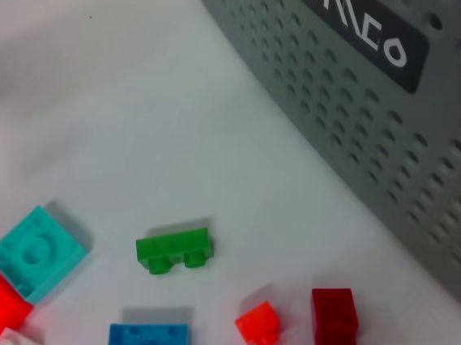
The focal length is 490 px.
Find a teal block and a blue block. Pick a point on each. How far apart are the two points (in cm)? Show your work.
Teal block: pixel (38, 253), depth ≈ 22.1 cm
Blue block: pixel (126, 337), depth ≈ 19.9 cm
Gap in the image plane ≈ 5.3 cm
Depth gap = 22.1 − 19.9 = 2.2 cm
Total distance = √(gap in the image plane² + depth gap²) = √(5.3² + 2.2²) = 5.7 cm
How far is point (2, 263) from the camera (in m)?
0.220
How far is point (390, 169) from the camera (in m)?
0.176
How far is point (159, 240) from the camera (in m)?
0.214
